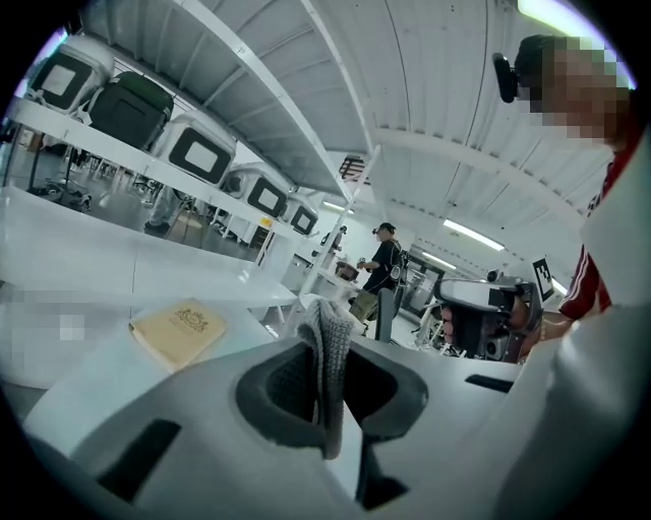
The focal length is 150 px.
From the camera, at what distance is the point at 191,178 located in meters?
0.32

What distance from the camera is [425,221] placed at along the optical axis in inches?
134.24

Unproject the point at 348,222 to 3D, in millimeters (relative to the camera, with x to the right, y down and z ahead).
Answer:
(763, -1193, 5018)

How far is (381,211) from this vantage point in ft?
13.15

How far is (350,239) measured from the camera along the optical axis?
495.7 cm

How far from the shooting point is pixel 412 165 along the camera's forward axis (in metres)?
2.16

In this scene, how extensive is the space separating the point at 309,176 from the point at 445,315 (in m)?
1.15

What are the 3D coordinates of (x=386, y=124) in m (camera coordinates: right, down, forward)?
(0.843, -1.876, 1.653)

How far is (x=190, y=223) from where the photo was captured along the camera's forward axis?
71.53 inches

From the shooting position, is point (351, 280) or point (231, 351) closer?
point (231, 351)

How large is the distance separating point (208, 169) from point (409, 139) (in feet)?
7.48

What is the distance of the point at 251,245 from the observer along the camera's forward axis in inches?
141.91

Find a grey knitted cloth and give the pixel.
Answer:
[328,350]

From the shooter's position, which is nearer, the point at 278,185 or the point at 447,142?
the point at 278,185

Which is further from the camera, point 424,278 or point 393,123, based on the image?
point 424,278

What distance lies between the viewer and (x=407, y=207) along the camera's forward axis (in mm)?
3573

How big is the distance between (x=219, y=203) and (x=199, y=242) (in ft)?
6.89

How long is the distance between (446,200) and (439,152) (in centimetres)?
139.8
